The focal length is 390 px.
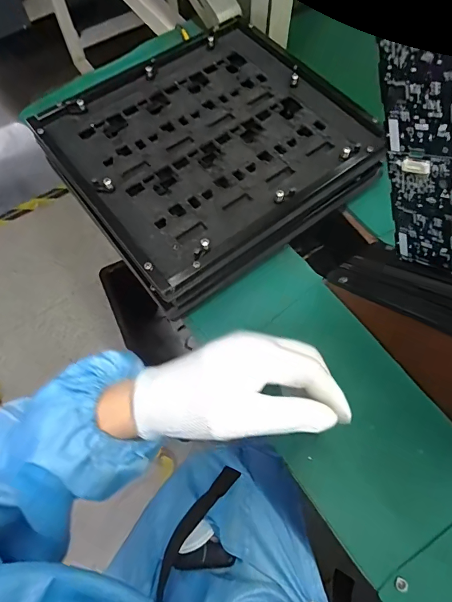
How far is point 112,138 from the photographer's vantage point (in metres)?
0.426

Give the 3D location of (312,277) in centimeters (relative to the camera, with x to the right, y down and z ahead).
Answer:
(9.4, -2.5, 42.2)

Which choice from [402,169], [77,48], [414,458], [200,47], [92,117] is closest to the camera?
[402,169]

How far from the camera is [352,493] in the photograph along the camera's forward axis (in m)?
0.343

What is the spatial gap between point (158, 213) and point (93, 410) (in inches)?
7.83

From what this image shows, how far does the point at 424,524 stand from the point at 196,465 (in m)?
0.292

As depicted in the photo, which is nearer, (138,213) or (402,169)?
(402,169)

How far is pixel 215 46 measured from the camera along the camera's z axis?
1.586 feet

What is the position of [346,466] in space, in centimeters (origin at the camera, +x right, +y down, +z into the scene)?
(10.9, 15.0, 35.1)

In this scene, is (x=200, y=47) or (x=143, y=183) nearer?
(x=143, y=183)

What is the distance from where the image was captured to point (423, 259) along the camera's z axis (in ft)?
1.117

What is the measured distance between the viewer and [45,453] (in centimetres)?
25.0

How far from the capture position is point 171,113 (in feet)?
1.440

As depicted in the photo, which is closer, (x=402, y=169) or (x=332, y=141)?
(x=402, y=169)

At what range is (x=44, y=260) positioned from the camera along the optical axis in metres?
1.183

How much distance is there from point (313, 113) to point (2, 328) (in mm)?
1079

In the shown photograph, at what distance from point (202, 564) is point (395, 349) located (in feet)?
1.053

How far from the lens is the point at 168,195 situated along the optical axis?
0.388m

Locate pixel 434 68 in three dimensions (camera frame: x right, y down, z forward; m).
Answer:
(0.130, -0.146, 0.243)

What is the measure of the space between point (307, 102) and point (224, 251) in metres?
0.220

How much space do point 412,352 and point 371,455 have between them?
0.120 m

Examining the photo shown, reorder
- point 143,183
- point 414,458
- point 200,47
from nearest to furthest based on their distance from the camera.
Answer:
point 414,458 → point 143,183 → point 200,47

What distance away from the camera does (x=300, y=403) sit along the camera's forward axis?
0.845 ft
